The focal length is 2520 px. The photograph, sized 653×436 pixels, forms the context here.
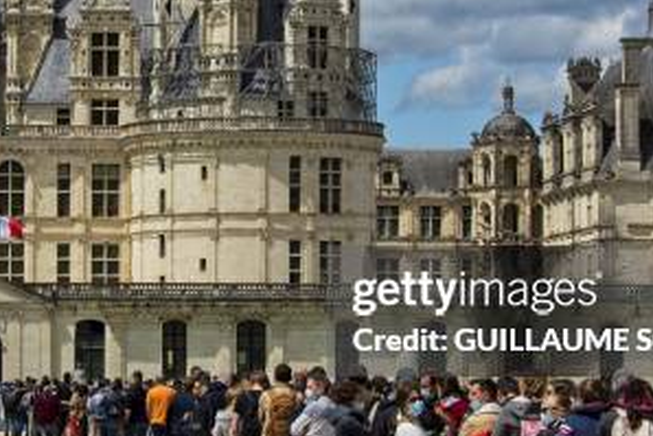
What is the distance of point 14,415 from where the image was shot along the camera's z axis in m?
61.0

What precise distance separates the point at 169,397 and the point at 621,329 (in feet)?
105

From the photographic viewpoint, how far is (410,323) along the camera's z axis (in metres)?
70.6

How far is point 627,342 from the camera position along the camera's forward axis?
220 ft

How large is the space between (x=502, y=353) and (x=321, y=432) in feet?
123

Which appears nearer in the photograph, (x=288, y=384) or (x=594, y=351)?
(x=288, y=384)

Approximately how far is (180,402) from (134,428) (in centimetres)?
784

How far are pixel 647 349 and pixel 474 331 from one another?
4.46 meters

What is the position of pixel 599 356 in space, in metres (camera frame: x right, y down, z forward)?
(6.85, 3.46, 63.90)

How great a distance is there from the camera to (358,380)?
90.3 ft

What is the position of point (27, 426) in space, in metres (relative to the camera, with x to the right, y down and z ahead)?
(-7.28, 5.07, 61.29)

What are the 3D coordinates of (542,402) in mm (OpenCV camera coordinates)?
(1908, 1629, 22502)

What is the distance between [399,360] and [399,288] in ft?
21.3

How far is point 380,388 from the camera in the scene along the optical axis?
28611 mm

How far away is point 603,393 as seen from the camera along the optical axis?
21.4 metres

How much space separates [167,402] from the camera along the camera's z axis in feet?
138

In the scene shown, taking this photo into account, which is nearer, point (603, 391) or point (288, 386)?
point (603, 391)

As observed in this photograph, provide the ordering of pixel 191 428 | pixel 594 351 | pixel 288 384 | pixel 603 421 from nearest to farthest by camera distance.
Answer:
pixel 603 421 → pixel 288 384 → pixel 191 428 → pixel 594 351

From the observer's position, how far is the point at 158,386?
42706 mm

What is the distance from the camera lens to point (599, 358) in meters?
63.9

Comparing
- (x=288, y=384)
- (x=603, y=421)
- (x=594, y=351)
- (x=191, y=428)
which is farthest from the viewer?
(x=594, y=351)

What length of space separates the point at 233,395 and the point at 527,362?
106 feet

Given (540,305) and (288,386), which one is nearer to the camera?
(288,386)
